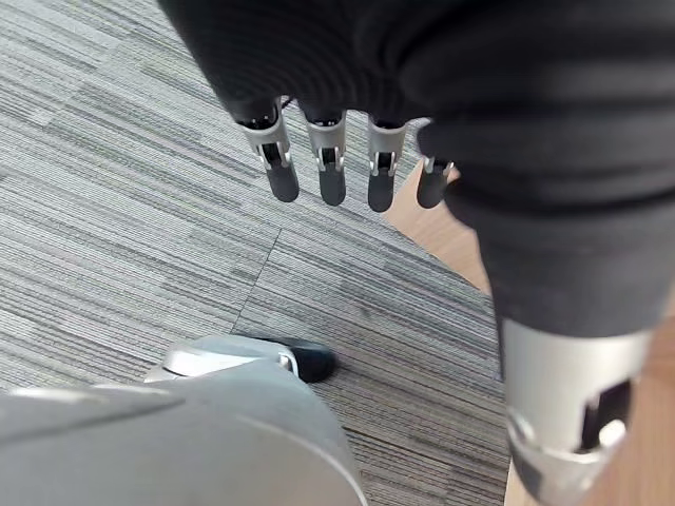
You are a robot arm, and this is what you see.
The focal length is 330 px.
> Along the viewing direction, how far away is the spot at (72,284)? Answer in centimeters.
50.3 cm
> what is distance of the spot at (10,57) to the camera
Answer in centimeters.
56.7 cm
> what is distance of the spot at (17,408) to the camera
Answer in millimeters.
99 mm
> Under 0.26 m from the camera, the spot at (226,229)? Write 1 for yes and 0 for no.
0
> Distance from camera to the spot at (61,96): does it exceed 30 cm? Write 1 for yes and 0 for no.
1
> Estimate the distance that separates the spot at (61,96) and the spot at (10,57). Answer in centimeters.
12.2 cm
